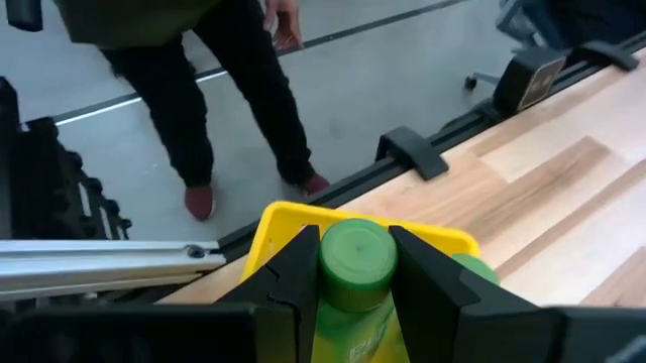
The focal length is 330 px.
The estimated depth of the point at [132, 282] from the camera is 18 centimeters.
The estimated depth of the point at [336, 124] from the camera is 160 centimeters.
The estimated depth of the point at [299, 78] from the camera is 183 centimeters.
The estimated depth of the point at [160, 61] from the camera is 85 centimeters.
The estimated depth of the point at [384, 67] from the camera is 190 centimeters.
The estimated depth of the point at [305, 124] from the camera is 160 centimeters.
